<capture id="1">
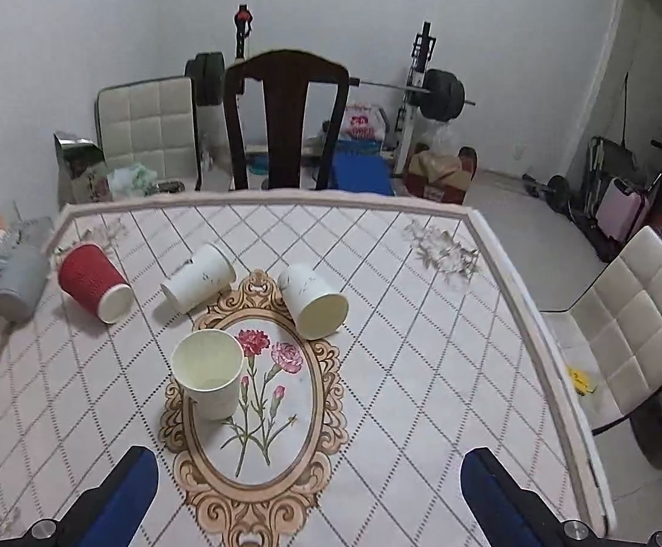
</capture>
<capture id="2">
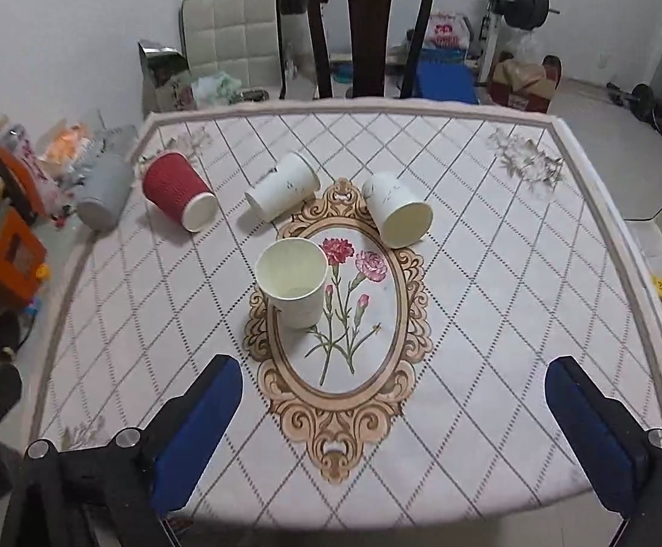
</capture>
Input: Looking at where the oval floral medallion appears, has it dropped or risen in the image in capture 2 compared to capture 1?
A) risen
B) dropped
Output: A
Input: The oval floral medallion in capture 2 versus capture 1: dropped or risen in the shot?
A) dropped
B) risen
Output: B
